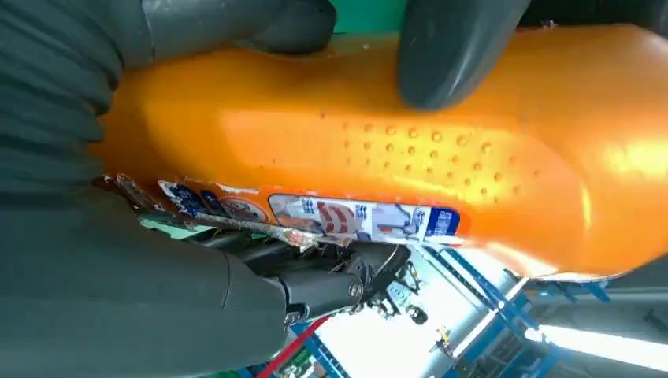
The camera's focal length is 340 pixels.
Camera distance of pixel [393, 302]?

402.9 cm.

